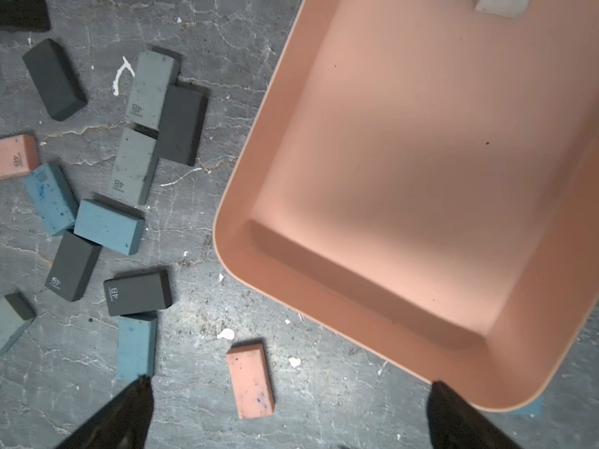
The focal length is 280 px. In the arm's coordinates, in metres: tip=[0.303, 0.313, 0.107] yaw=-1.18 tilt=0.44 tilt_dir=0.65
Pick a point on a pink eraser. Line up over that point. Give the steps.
Pink eraser: at (5, 158)
Going straight down, the gripper lands at: (312, 308)
Error right in the picture ≈ -0.219 m
Error up in the picture ≈ 0.095 m
Picture right, in the arm's axes = (cos(yaw), sin(yaw)) = (cos(-1.18), sin(-1.18)) = (0.381, -0.925)
Picture up, in the arm's axes = (-sin(yaw), cos(yaw)) = (0.925, 0.381)
Move = error right × picture right + error up × picture up = -0.219 × (0.381, -0.925) + 0.095 × (0.925, 0.381) = (0.004, 0.239) m
Target = tip + move = (0.303, 0.313) + (0.004, 0.239) = (0.307, 0.552) m
Distance to move = √(0.004² + 0.239²) = 0.239 m
Already lined up (within 0.02 m)? 0.239 ≥ 0.02, so no
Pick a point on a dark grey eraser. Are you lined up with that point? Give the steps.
Dark grey eraser: at (46, 60)
Going straight down, the gripper lands at: (312, 308)
Error right in the picture ≈ -0.183 m
Error up in the picture ≈ 0.155 m
Picture right, in the arm's axes = (cos(yaw), sin(yaw)) = (cos(-1.18), sin(-1.18)) = (0.381, -0.925)
Picture up, in the arm's axes = (-sin(yaw), cos(yaw)) = (0.925, 0.381)
Move = error right × picture right + error up × picture up = -0.183 × (0.381, -0.925) + 0.155 × (0.925, 0.381) = (0.074, 0.228) m
Target = tip + move = (0.303, 0.313) + (0.074, 0.228) = (0.377, 0.541) m
Distance to move = √(0.074² + 0.228²) = 0.240 m
Lined up (within 0.02 m)? 0.240 ≥ 0.02, so no
